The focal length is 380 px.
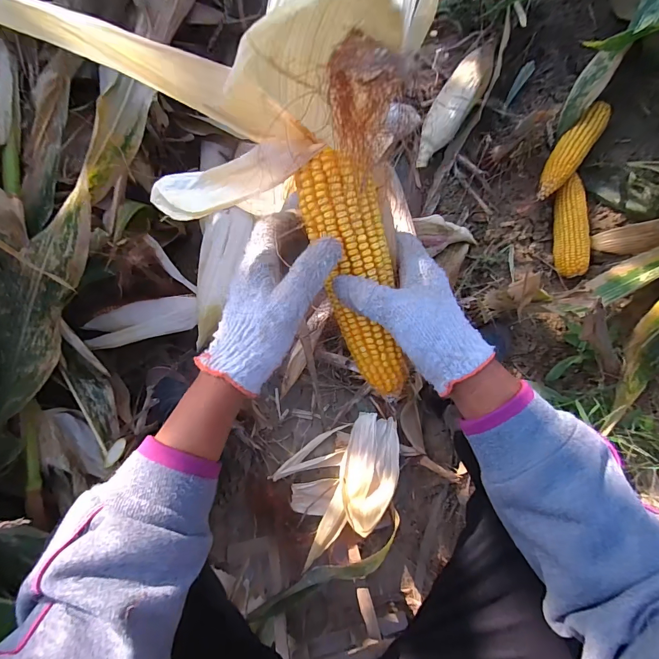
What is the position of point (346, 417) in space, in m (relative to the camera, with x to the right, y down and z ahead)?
(0.034, 0.172, 0.733)

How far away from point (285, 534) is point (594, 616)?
0.529m

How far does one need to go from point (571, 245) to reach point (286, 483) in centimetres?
70.7

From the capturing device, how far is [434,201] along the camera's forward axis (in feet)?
2.536

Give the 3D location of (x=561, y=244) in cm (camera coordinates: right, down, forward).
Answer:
(45.7, -16.7, 74.0)

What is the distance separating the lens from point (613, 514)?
251 mm

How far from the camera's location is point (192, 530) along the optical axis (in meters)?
0.259

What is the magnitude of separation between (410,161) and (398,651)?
0.766m

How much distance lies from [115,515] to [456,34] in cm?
99.5

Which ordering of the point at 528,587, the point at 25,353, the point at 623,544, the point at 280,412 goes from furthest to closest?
1. the point at 280,412
2. the point at 25,353
3. the point at 528,587
4. the point at 623,544

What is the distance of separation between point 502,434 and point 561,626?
14.5cm

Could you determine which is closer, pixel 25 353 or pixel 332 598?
pixel 25 353

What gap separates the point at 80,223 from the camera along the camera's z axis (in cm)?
50.7

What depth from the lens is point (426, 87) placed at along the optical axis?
2.523ft

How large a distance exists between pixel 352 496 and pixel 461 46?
3.018 ft

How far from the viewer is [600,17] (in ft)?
2.599

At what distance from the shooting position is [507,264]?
766mm

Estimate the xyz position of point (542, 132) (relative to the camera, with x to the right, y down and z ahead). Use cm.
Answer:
(43.2, -40.0, 76.1)

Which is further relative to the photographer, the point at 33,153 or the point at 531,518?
the point at 33,153

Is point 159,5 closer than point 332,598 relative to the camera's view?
Yes

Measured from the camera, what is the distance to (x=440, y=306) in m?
0.277

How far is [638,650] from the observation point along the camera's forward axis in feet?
0.717

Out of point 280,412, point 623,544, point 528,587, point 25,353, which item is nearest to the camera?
point 623,544
